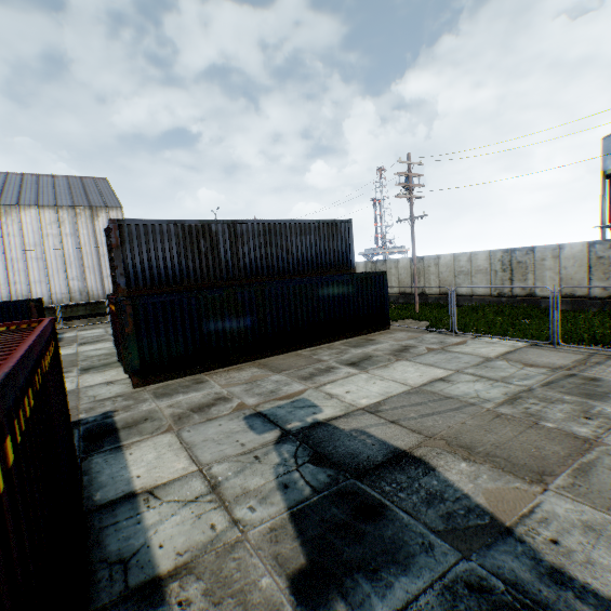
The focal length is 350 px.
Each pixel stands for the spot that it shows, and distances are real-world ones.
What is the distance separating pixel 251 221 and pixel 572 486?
46.9 ft

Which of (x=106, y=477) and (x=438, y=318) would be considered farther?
(x=438, y=318)

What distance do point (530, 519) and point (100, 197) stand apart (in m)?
43.1

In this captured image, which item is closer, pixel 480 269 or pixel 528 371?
pixel 528 371

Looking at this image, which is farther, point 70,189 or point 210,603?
point 70,189

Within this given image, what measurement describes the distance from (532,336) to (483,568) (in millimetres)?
12112

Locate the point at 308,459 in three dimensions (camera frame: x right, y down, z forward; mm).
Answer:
(52, 2853, 6444)

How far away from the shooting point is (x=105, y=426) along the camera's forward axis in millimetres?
8475

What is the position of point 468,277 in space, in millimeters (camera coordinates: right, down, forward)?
(10855, -1878, 23622)

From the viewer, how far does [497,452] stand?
6286 mm

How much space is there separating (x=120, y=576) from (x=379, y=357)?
10.2 metres

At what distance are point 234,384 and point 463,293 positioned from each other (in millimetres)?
18734

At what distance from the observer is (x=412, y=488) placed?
5.45m

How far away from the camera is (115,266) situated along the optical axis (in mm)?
13341

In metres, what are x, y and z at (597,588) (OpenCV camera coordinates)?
(3.00, 2.92, 3.71)

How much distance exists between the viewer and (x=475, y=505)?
500 cm

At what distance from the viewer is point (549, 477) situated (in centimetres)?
553

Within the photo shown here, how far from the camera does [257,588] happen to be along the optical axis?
388 cm

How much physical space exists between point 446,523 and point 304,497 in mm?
2001

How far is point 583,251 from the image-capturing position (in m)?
18.4

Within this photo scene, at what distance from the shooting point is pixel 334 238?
19010 mm

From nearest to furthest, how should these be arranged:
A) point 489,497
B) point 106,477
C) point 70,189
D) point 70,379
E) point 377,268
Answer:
point 489,497, point 106,477, point 70,379, point 377,268, point 70,189

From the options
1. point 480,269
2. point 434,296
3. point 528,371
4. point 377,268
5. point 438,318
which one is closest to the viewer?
point 528,371
